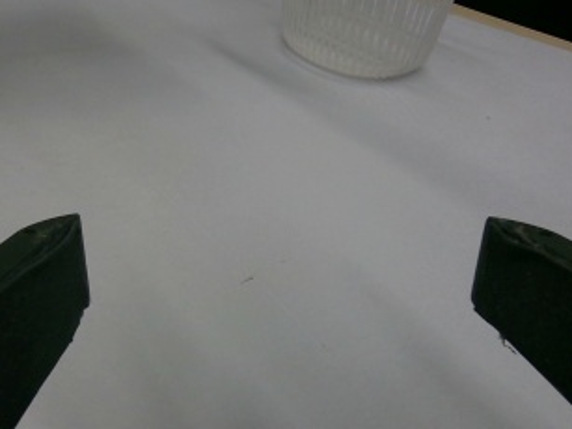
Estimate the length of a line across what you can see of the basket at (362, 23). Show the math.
Real span ≈ 12.0 cm
Edges: (282, 30), (440, 30)
Apparent span = 440 − 282 = 158 px
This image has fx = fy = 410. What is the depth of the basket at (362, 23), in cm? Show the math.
Distance from the camera = focal length × real span ÷ apparent span = 410 × 12.0 ÷ 158 = 31.1 cm
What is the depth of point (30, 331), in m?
0.067
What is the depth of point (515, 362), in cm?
15.4
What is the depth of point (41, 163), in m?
0.228
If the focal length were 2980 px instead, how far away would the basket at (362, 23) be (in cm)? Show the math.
Distance from the camera = focal length × real span ÷ apparent span = 2980 × 12.0 ÷ 158 = 226.3 cm
